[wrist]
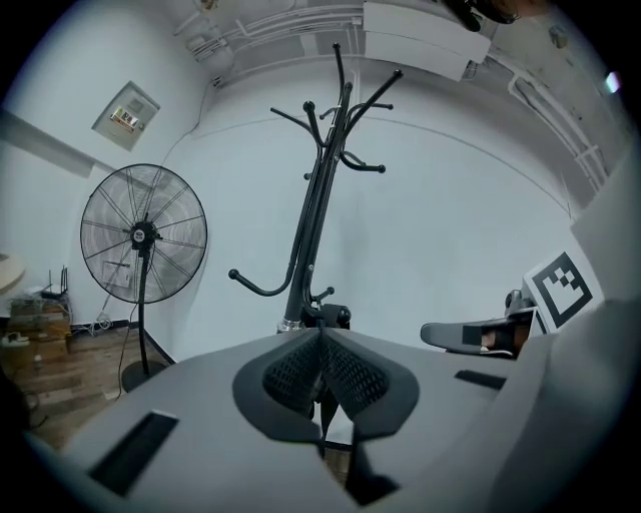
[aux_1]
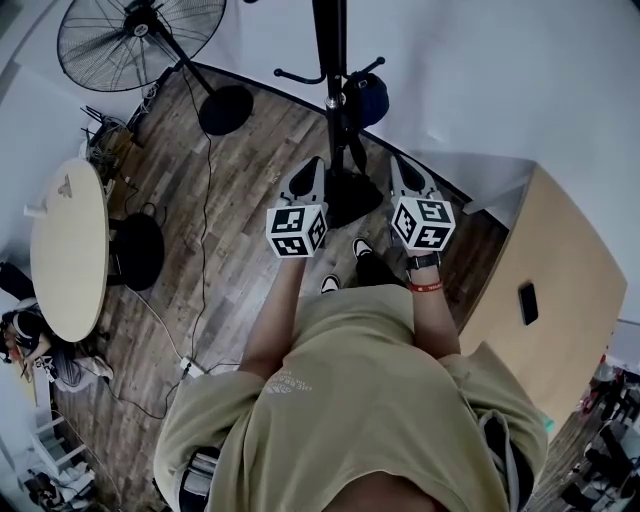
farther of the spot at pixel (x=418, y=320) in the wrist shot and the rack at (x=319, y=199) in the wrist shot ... The spot at pixel (x=418, y=320) in the wrist shot
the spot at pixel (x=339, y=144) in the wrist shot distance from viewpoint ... 325 millimeters
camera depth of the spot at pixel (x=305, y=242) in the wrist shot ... 300 millimeters
